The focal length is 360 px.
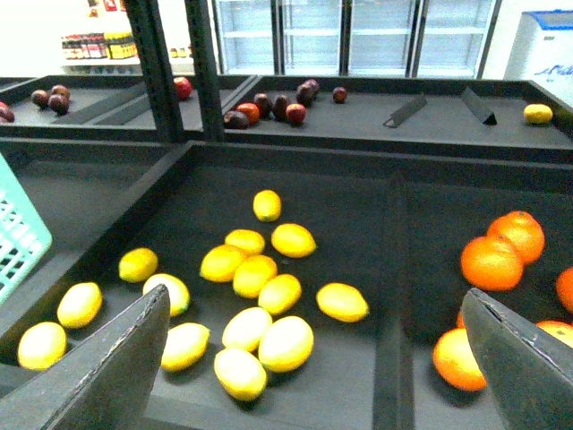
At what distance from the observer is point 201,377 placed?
491 millimetres

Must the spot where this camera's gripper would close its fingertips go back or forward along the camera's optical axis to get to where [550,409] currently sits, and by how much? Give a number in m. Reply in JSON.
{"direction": "back", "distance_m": 0.029}

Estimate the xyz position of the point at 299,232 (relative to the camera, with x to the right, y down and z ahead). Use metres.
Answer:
(0.025, 0.026, 0.704)

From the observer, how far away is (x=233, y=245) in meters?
0.687

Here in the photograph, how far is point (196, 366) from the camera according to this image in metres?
0.505

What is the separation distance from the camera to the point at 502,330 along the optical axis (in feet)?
0.273

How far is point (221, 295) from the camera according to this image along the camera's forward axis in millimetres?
626

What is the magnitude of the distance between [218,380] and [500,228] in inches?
21.60

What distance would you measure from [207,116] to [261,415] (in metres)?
0.830

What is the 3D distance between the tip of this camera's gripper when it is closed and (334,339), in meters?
0.473

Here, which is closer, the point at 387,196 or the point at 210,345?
the point at 210,345

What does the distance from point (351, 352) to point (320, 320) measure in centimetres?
7.0

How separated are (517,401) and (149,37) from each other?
1.019m

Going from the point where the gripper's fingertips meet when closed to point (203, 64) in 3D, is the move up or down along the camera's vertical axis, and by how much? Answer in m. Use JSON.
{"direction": "up", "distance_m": 0.441}

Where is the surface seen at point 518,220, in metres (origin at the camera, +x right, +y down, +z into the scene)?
(0.422, 0.003, 0.643)

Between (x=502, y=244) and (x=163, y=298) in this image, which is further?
(x=502, y=244)

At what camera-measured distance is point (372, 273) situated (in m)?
0.662

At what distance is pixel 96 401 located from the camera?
6.8 centimetres

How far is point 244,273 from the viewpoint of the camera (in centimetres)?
60.7

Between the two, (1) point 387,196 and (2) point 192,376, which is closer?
(2) point 192,376

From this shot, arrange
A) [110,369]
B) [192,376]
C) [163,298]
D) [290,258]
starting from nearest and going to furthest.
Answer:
1. [110,369]
2. [163,298]
3. [192,376]
4. [290,258]

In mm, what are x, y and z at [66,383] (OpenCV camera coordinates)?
(-40, 30, 64)

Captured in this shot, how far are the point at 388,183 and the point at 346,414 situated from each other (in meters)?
0.620

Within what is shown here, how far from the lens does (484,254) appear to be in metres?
0.585

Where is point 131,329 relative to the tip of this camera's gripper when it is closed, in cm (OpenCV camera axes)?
(-4.2, 0.2, -2.2)

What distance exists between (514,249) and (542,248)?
0.077 meters

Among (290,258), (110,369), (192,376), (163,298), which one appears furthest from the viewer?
(290,258)
